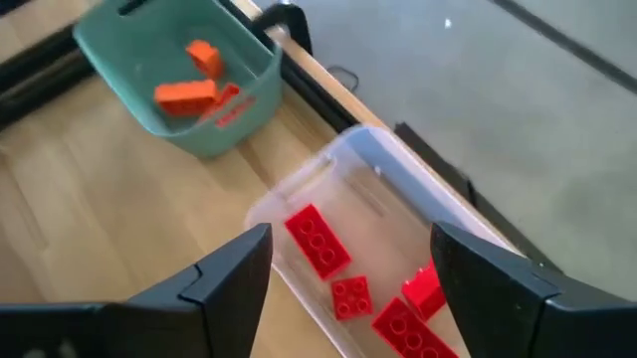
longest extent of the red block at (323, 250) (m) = 0.06
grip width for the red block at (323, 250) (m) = 0.03
